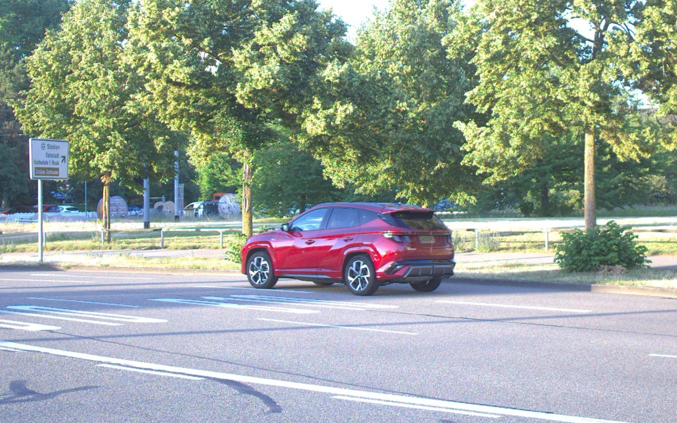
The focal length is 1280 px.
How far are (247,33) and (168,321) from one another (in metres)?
17.0

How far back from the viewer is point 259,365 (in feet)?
40.2

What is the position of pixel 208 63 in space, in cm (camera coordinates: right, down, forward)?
(-320, -364, 3170)

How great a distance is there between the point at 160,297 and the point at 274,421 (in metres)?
12.7

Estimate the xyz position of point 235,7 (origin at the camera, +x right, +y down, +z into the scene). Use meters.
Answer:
(-2.60, -5.11, 32.29)

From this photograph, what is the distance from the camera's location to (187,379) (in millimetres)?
11350

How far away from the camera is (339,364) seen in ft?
41.0

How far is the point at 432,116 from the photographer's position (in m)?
40.5

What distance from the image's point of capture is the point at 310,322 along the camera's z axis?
56.2 ft

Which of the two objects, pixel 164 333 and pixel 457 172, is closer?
pixel 164 333

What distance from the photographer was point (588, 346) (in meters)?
14.3

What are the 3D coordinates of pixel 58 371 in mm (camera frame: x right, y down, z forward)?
(-2569, 1460, 11791)

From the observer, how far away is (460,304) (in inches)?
812

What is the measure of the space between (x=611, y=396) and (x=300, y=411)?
2.70 meters

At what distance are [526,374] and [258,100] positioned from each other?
818 inches

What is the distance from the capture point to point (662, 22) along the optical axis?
985 inches

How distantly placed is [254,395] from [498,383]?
218 centimetres

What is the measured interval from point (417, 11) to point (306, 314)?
74.7 ft

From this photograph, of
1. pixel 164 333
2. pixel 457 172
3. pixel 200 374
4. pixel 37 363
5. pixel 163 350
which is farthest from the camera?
pixel 457 172

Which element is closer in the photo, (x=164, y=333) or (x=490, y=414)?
(x=490, y=414)

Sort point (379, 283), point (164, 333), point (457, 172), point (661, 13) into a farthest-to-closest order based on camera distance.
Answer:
point (457, 172)
point (661, 13)
point (379, 283)
point (164, 333)

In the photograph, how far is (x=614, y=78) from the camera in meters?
25.5
